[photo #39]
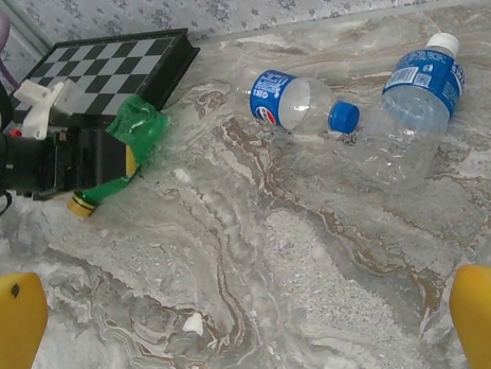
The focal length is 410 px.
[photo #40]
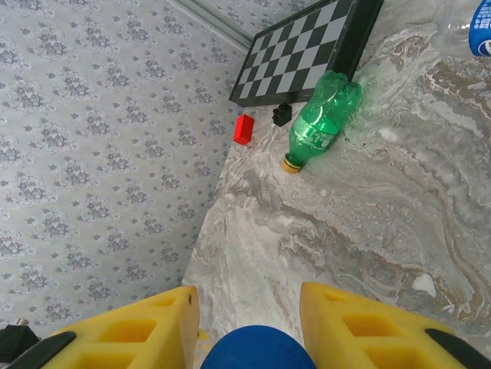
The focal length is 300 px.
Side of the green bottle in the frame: right.
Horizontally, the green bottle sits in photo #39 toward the left.
